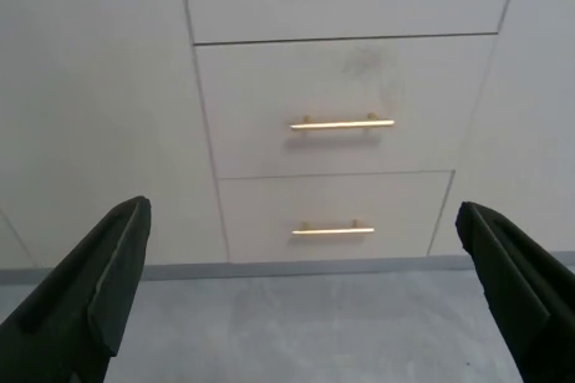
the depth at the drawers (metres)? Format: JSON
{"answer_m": 0.569}

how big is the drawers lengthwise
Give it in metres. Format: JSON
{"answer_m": 0.386}

